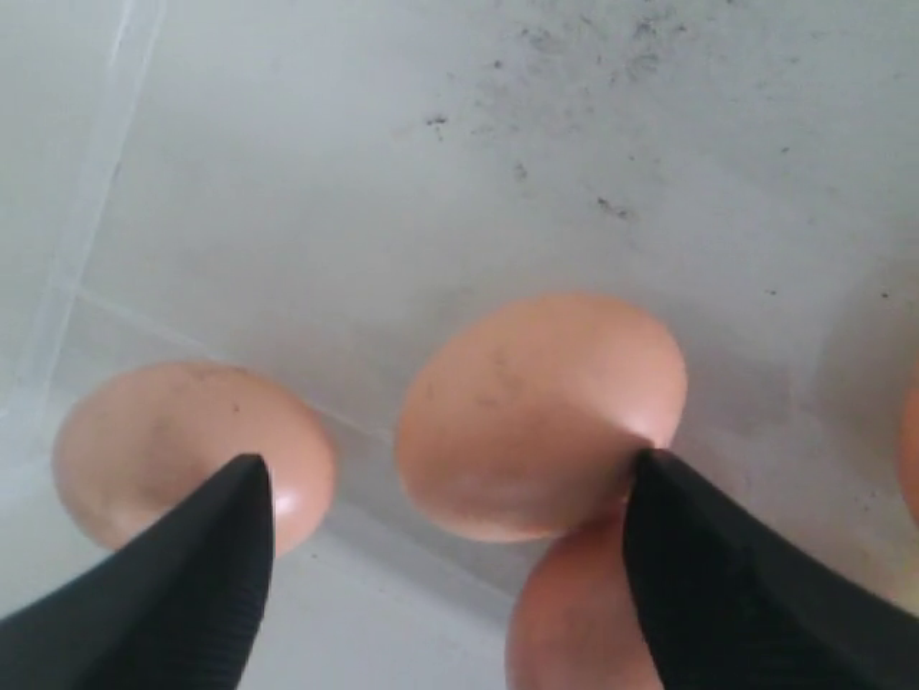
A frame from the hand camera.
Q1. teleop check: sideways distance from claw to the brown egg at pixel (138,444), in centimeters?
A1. 5.9 centimeters to the left

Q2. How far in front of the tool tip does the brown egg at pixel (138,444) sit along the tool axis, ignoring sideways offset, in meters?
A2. Around 0.016 meters

